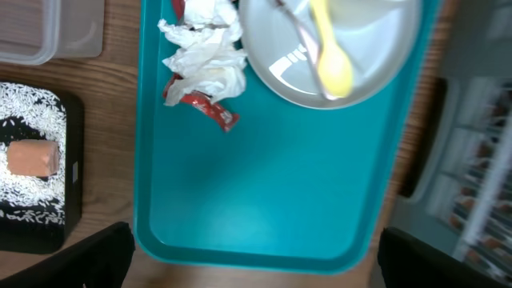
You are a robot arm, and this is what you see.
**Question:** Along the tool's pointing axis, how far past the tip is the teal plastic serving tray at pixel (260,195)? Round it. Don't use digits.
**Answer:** Eight inches.

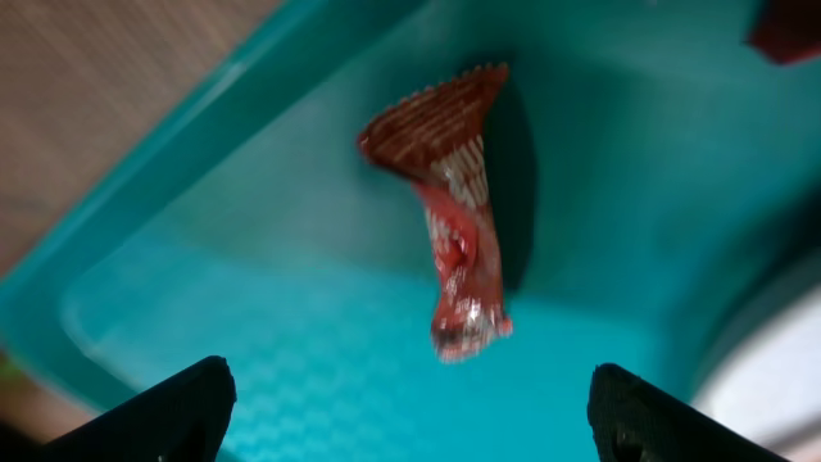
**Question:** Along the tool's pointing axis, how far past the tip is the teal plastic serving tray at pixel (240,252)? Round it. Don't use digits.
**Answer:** Two inches.

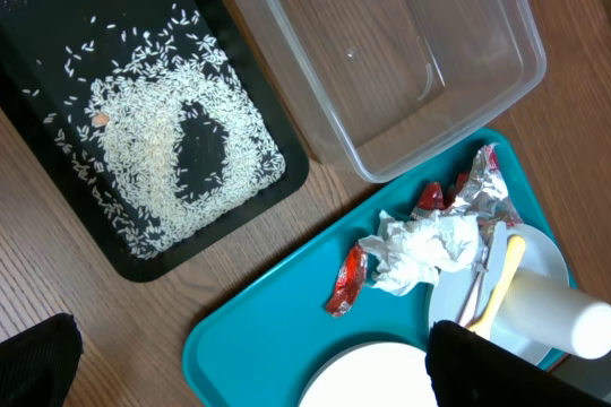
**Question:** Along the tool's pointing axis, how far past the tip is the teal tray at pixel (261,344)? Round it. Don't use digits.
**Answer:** Eight inches.

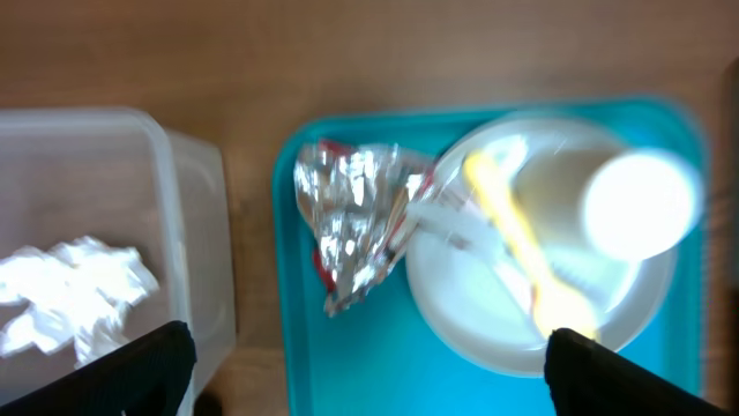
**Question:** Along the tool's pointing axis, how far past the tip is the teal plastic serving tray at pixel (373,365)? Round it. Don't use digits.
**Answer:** Six inches.

